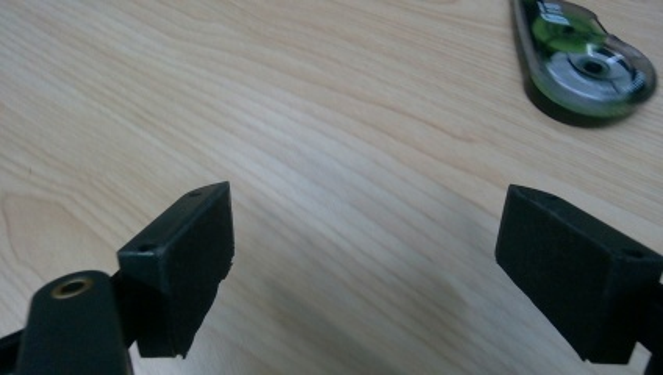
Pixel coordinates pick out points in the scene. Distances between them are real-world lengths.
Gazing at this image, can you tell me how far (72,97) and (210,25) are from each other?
0.079 m

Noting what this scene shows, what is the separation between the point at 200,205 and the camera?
8.0 centimetres

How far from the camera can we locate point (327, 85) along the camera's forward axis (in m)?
0.165

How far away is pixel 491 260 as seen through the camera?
120 mm

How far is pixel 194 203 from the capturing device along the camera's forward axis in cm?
8.0

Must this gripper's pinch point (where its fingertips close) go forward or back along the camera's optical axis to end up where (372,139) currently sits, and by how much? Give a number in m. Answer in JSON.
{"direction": "forward", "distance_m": 0.035}

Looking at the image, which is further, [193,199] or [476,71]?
[476,71]

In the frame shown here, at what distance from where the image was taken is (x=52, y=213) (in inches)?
5.24

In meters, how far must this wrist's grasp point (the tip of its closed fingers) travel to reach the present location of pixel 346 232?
0.018

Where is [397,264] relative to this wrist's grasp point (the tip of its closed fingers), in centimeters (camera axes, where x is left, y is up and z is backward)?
(-1.5, -2.1, -0.8)

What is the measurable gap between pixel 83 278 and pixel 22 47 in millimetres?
197

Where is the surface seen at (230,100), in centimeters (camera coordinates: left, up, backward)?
(4.8, 4.1, -16.1)

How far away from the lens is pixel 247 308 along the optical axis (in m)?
0.114

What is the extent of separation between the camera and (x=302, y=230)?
0.418ft

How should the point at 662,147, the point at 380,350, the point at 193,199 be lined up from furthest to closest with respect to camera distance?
the point at 662,147 > the point at 380,350 > the point at 193,199

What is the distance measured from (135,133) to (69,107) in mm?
41

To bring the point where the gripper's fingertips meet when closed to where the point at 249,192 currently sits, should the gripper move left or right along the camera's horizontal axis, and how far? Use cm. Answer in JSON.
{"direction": "left", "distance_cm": 4.1}

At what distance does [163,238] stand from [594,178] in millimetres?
156

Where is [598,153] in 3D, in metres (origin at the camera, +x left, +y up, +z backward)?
(-0.112, 0.014, -0.142)

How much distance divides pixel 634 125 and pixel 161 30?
0.240 meters

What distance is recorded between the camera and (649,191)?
0.132 m

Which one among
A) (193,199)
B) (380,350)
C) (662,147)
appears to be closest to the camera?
(193,199)

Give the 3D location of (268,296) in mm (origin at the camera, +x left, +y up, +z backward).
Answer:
(21, -37, -116)

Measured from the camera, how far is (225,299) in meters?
0.115

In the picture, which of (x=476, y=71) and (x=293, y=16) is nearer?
(x=476, y=71)

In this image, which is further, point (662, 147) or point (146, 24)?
point (146, 24)

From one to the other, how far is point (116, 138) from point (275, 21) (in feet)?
0.345
